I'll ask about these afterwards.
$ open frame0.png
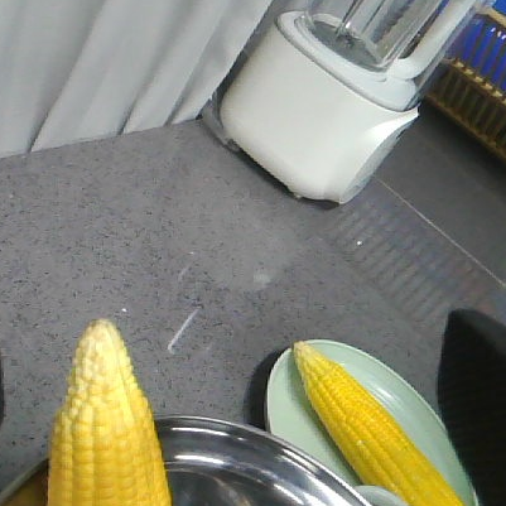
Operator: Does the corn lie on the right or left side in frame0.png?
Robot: right
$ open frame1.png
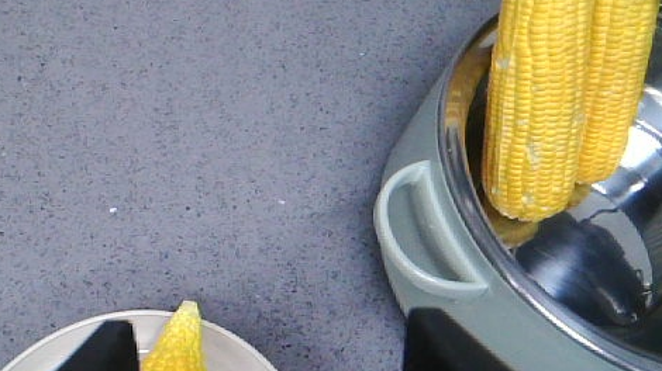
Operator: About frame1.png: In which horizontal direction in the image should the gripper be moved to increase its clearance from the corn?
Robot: left
